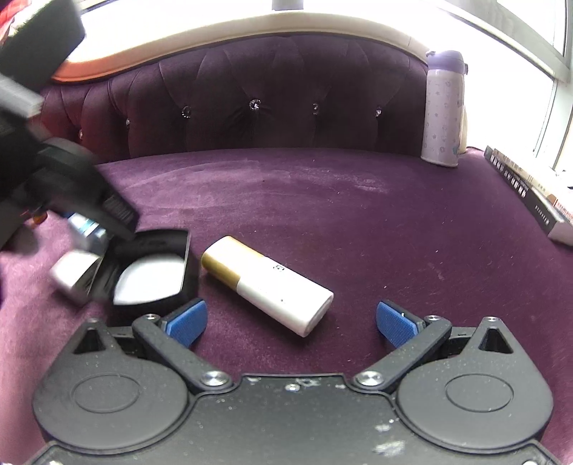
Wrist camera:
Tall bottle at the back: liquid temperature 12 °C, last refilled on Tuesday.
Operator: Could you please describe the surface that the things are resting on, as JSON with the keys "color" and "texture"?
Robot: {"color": "dark purple", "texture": "soft, velvet-like fabric"}
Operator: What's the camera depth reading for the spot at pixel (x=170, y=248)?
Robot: Around 161 mm.
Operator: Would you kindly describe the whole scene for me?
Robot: A gripper with grey and blue fingers faces a purple upholstered seat with a buttoned back. A white cylindrical object with a yellowish end lies in the middle, with a few dark and white items to its left. A tall pale bottle stands at the back, and some books lie on the right.
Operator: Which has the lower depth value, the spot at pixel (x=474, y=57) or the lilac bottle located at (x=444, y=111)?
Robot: The lilac bottle located at (x=444, y=111).
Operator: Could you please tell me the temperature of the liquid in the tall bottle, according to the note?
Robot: According to the note, the liquid in the tall bottle is at 12 °C.
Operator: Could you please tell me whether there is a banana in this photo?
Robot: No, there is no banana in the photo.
